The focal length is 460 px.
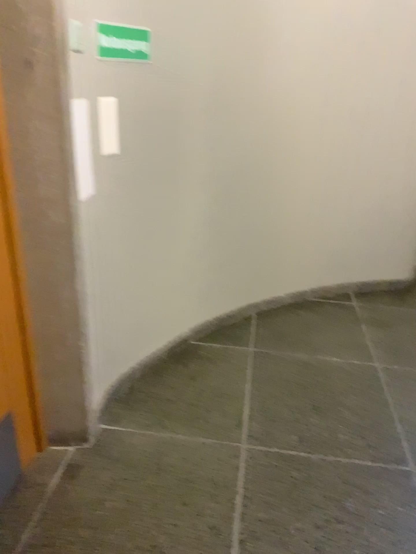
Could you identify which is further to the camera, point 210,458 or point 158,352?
point 158,352

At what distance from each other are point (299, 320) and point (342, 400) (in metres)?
0.76

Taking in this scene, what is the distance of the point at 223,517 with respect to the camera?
158cm

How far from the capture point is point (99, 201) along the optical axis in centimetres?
178

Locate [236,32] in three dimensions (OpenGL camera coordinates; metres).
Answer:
(0.14, 1.13, -2.17)

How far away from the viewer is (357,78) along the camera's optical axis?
2.70 m

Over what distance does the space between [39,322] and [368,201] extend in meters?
2.33

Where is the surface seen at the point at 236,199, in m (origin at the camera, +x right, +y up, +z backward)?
(0.16, 0.40, -2.56)

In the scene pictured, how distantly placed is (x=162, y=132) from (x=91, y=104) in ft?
1.48

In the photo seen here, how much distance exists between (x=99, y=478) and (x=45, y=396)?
368mm

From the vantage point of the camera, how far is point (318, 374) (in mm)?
2365

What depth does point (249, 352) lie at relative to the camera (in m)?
2.52

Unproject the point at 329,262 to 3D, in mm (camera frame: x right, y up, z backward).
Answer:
(845, 63, -3176)

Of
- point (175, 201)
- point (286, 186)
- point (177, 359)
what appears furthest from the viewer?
point (286, 186)

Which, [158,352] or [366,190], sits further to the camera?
[366,190]

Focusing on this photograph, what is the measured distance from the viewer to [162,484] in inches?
66.4

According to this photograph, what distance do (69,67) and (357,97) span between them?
1.92 m

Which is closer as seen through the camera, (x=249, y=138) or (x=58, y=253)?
(x=58, y=253)

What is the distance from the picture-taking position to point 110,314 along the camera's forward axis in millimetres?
2025

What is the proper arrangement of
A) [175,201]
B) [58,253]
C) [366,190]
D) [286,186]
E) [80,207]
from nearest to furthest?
[58,253] < [80,207] < [175,201] < [286,186] < [366,190]

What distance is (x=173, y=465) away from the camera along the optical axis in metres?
1.77

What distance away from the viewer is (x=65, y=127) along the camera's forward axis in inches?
54.7

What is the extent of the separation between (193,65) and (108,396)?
1.55 meters
